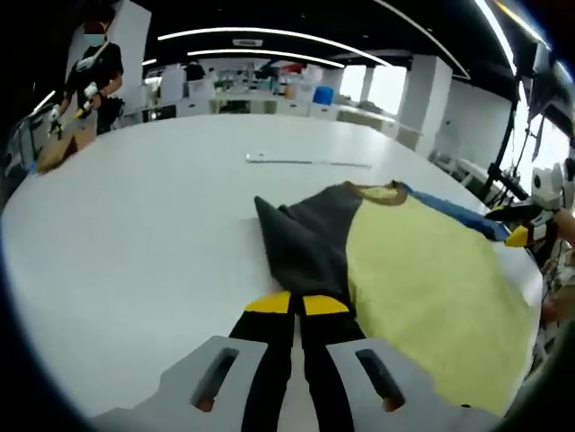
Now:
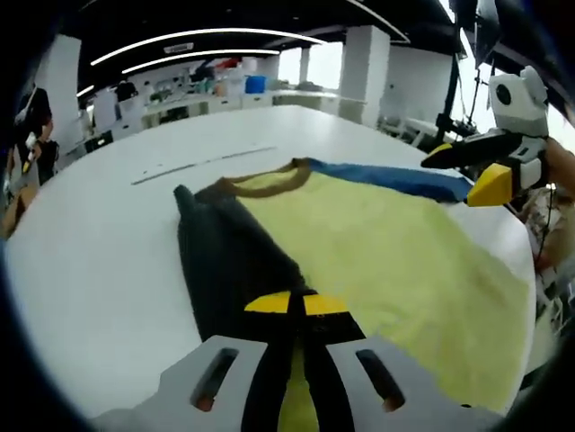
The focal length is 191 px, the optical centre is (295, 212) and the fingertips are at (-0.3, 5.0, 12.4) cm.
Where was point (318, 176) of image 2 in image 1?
[412, 199]
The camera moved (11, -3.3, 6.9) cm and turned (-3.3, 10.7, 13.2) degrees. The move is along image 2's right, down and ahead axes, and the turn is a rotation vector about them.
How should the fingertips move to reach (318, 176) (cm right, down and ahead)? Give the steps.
Same point in image 1: (412, 199)
Lens distortion: too large to triangulate
Depth ≈ 26.6 cm
Right of the camera = (x - centre x) × depth / focal length = (318 - 295) × 26.6 / 191 = 3.2 cm
Down from the camera = (y - centre y) × depth / focal length = (176 - 212) × 26.6 / 191 = -5.0 cm
From the fingertips = (right, down, depth) - fingertips = (3.2, -5.0, 26.6) - (-0.3, 5.0, 12.4) = (3.5, -10.0, 14.2) cm
Between the fingers? no
